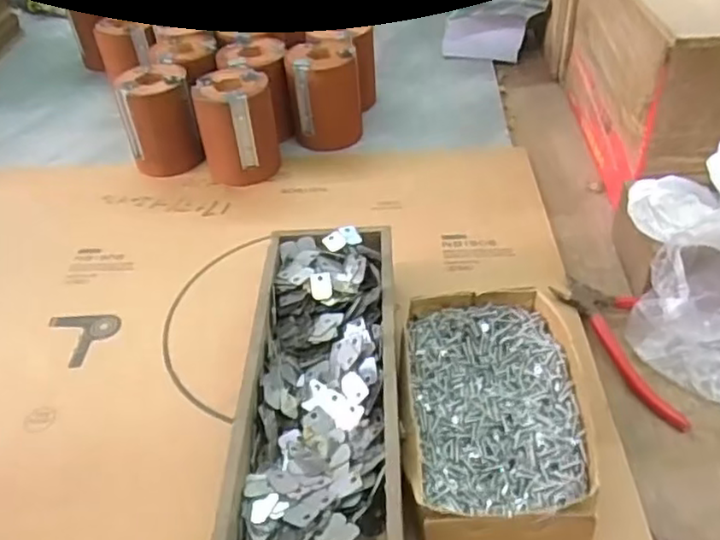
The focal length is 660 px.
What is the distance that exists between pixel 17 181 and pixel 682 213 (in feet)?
2.203

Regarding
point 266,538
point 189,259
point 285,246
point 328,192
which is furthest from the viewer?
point 328,192

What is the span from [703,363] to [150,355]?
0.419 metres

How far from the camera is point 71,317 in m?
0.561

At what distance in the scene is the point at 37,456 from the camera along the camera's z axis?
0.456 metres

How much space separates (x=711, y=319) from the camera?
0.503 meters

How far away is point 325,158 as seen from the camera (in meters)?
0.731

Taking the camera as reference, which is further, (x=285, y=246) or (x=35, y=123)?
(x=35, y=123)

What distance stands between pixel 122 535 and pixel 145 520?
16 mm

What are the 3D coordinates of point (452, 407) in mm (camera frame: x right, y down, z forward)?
(61, 91, 439)

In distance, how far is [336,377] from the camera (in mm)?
440

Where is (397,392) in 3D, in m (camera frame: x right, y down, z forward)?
(0.023, 0.076, 0.410)

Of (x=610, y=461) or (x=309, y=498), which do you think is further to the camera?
(x=610, y=461)

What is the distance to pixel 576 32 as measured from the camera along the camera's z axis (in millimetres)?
762

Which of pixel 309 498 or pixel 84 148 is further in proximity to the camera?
pixel 84 148

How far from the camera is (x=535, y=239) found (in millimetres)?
602

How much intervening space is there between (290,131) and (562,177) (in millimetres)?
301

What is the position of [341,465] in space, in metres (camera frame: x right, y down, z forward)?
(-0.011, 0.118, 0.398)

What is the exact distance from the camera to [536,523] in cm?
35.1

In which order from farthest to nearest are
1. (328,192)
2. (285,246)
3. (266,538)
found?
(328,192) > (285,246) > (266,538)

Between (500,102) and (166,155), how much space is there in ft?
1.306

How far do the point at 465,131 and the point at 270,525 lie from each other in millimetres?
520

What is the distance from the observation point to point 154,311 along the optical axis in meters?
0.562
